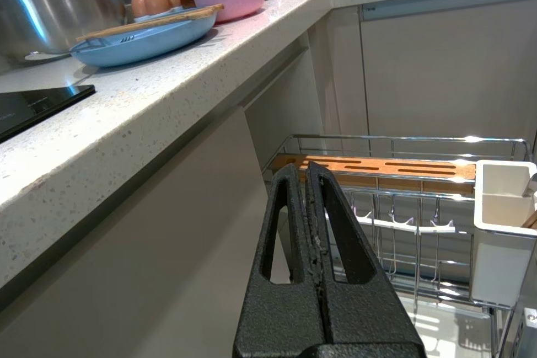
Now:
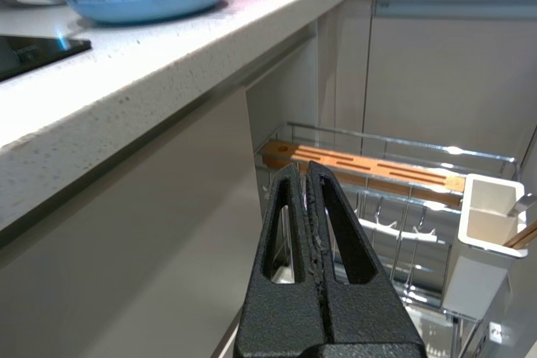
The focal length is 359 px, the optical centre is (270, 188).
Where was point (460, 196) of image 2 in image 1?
[472, 183]
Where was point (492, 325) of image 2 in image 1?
[527, 310]
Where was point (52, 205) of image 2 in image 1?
[73, 238]
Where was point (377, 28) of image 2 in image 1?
[367, 32]
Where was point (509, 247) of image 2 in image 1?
[528, 227]
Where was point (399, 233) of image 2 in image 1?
[417, 228]
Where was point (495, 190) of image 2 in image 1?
[507, 172]
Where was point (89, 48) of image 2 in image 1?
[93, 91]
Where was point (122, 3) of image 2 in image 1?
[119, 46]
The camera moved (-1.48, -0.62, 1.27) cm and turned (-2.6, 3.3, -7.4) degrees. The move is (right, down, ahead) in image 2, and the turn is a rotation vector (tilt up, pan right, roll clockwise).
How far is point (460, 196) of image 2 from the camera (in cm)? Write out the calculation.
In image 1: (472, 183)
Lens distortion: small
Without the rotation = (472, 183) rotated by (2.6, -3.3, 7.4) degrees = (446, 191)
Disparity in x = 446 - 460 = -14 px
Pixels from centre = 446 - 270 = 176 px
Depth = (focal length * move right - pixels from centre * move ahead) / disparity = (359 * (-1.48) - 176 * 1.27) / (-14) = (-531.32 - 223.52) / (-14) = -754.84 / (-14) = 53.9 cm
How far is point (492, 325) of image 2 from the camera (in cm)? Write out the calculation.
In image 1: (527, 310)
Lens distortion: too large to triangulate
Depth by eye: about 57.2 cm
